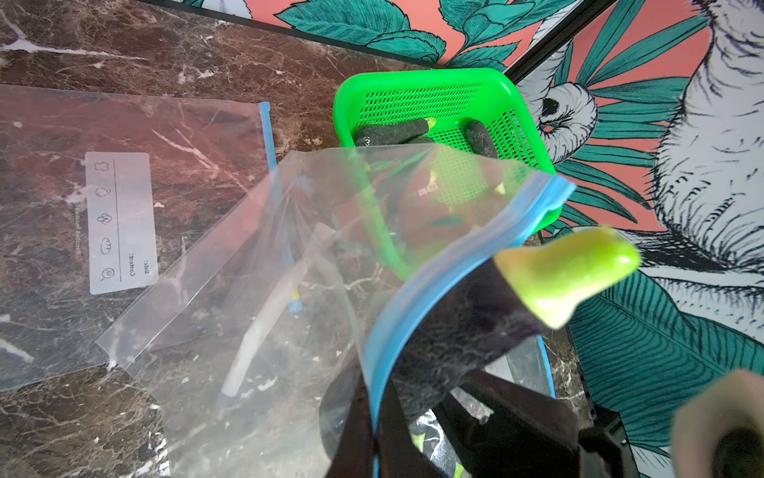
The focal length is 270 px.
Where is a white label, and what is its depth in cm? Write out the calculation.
Pixel: (117, 173)
Endpoints: (119, 152), (124, 289)
Size in the image = sqrt((124 - 119)^2 + (289 - 152)^2) = 137 px
Physical size: about 13.8 cm
Distance = focal length * physical size / size in the image = 270 * 13.8 / 137 = 27.2 cm
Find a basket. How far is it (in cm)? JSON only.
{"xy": [462, 95], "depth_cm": 46.3}
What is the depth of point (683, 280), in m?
0.44
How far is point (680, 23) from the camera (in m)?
0.43
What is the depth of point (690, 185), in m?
0.43
